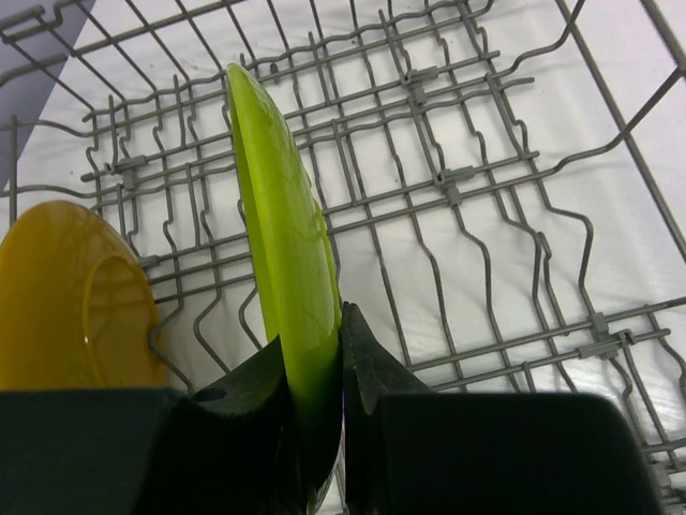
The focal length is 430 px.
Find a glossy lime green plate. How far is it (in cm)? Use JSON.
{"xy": [286, 230], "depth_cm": 8.9}
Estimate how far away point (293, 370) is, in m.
0.086
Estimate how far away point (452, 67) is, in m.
0.308
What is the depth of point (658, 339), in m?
0.245
